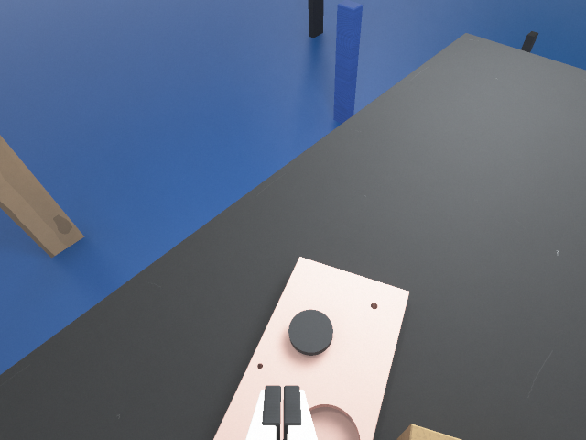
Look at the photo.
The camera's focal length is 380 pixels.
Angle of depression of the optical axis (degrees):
51°
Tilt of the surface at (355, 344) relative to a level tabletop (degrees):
0°
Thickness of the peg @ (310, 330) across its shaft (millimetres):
33 millimeters
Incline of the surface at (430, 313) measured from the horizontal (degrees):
0°
